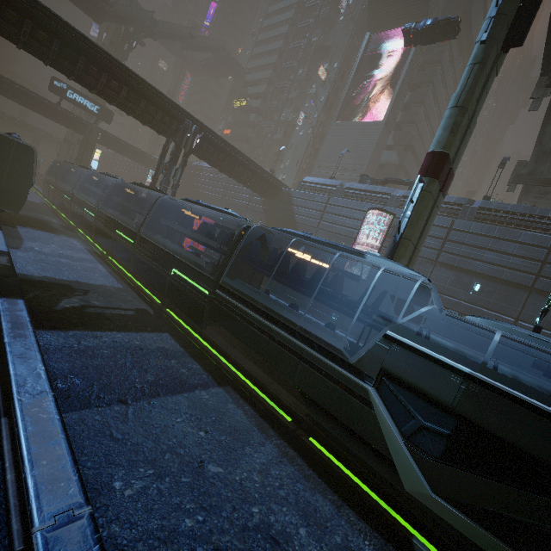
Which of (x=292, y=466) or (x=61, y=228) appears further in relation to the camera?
(x=61, y=228)

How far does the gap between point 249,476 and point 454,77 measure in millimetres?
60578

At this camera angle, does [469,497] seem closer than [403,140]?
Yes

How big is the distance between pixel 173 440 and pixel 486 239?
2358cm

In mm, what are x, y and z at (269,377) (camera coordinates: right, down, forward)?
(-247, 3903, 10539)

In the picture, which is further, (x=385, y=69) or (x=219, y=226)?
(x=385, y=69)

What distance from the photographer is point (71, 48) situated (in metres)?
17.3

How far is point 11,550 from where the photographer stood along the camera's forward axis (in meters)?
3.78

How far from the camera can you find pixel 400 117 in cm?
4112

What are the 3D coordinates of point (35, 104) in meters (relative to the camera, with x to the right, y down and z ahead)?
(-32.72, -23.32, 37.59)

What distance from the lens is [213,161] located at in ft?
89.1

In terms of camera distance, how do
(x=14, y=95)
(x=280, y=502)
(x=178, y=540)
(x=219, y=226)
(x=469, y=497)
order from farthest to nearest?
(x=14, y=95), (x=219, y=226), (x=280, y=502), (x=469, y=497), (x=178, y=540)

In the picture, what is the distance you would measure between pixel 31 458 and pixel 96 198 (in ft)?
97.9

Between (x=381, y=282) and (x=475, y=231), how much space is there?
48.8 ft

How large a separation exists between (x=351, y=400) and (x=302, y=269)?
533cm

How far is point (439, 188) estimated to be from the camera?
11359 mm

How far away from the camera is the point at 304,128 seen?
50.6 meters

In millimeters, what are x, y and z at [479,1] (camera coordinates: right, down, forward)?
(28708, -38662, 38844)

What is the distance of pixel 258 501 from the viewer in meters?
6.10

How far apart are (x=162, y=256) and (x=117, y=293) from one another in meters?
3.46

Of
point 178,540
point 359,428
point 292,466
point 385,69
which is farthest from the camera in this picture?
point 385,69

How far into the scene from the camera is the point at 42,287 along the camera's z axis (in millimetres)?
12273

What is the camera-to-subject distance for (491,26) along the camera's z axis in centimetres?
1030
